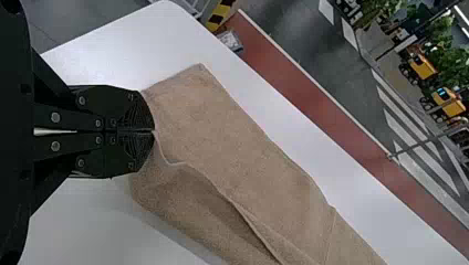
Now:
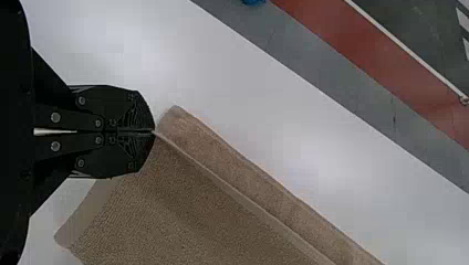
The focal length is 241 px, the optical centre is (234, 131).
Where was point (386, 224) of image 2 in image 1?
[350, 207]
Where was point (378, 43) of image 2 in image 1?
[324, 104]
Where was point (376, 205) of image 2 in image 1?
[343, 194]
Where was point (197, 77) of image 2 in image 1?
[227, 88]
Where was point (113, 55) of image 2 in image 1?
[176, 63]
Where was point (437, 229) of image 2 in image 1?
[382, 217]
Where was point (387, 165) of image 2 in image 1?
[347, 169]
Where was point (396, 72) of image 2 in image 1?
[339, 128]
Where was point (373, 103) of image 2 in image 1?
hidden
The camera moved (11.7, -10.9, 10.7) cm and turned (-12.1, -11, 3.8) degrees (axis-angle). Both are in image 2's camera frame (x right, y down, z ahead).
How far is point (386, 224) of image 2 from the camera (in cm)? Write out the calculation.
Match in image 1: (350, 207)
Lens distortion: small
Corrected for the turn = (350, 207) rotated by (12.1, 11, -3.8) degrees = (411, 150)
Disparity in y = 150 - 224 = -74 px
Pixels from centre = 150 - 131 = 19 px
Depth = (focal length · move down - pixels from centre · move ahead) / disparity = (241 · (-10.9) - 19 · 10.7) / (-74) = (-2626.9 - 203.3) / (-74) = -2830.2 / (-74) = 38.2 cm
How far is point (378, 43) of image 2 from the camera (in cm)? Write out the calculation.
Match in image 1: (324, 104)
Lens distortion: small
Corrected for the turn = (324, 104) rotated by (12.1, 11, -3.8) degrees = (384, 36)
Disparity in y = 36 - 43 = -7 px, too small to triangulate
Depth ≈ 244.9 cm
